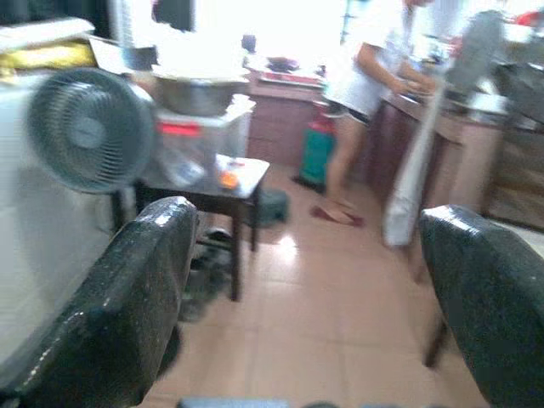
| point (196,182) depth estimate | 1032 mm. |
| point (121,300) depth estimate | 59 mm. |
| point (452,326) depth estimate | 84 mm. |
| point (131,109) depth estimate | 655 mm. |
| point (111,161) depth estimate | 674 mm. |
